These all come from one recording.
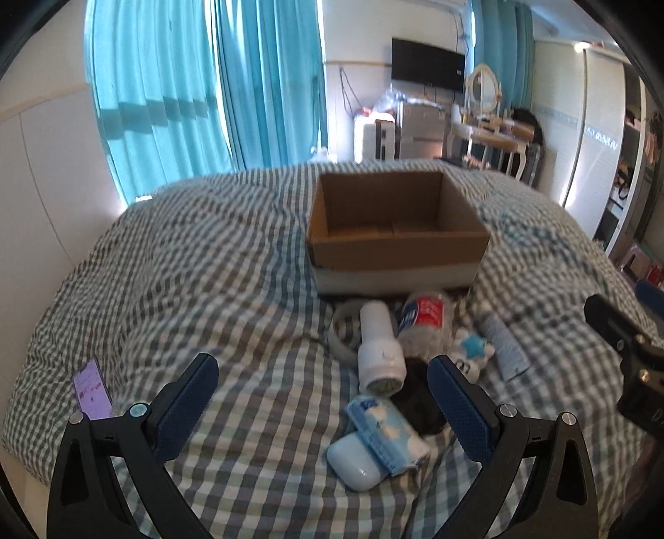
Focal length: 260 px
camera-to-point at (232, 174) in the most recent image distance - 70.9 centimeters
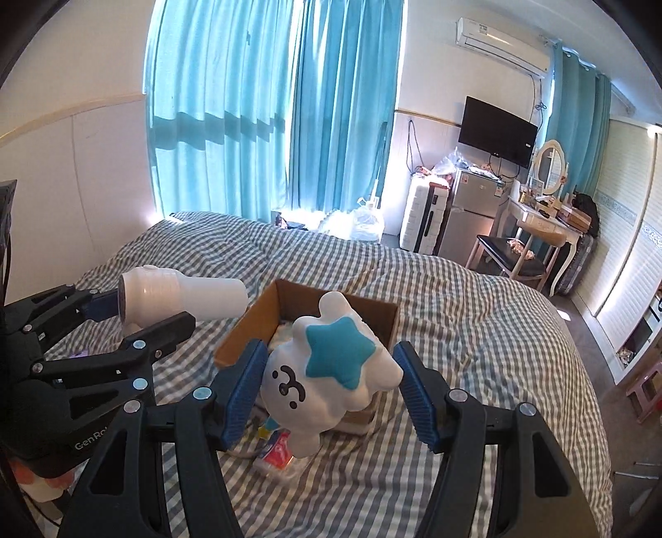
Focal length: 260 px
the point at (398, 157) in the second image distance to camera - 200.9 centimeters
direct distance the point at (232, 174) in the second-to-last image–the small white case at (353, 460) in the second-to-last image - 79.0 centimeters
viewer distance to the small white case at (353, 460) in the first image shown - 15.5 centimeters
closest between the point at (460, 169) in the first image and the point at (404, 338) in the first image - the point at (404, 338) in the first image
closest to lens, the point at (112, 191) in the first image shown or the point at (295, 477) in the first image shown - the point at (295, 477) in the first image shown
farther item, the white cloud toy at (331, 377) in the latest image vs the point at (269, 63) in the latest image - the point at (269, 63) in the latest image
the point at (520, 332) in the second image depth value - 44.9 centimeters
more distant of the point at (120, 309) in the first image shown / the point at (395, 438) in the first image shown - the point at (120, 309) in the first image shown
